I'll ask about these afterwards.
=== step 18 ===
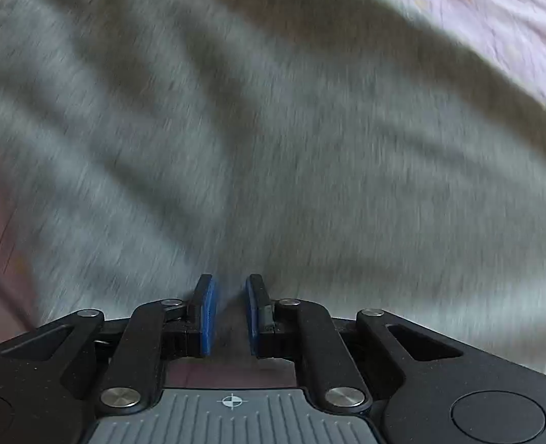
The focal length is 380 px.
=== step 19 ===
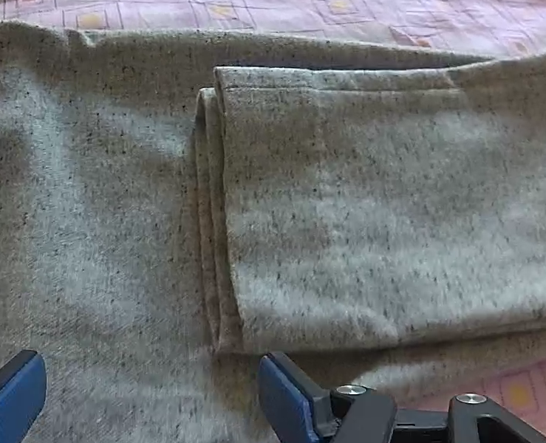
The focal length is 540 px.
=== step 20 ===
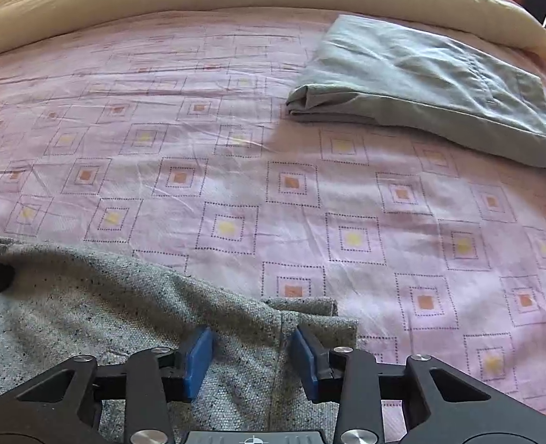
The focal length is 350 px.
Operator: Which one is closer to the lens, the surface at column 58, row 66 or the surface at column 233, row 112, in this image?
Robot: the surface at column 233, row 112
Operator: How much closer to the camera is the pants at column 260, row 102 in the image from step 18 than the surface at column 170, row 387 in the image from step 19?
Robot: 3.3 cm
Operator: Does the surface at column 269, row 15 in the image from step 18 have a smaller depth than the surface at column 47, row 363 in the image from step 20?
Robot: no
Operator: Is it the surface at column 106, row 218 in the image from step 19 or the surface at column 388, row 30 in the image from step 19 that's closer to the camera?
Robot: the surface at column 106, row 218 in the image from step 19
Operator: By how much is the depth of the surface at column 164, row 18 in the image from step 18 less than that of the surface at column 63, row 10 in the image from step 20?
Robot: 28.7 cm
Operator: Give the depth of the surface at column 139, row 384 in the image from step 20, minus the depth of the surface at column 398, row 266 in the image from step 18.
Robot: -9.1 cm
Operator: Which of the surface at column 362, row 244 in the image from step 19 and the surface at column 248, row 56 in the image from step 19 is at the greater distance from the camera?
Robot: the surface at column 248, row 56 in the image from step 19
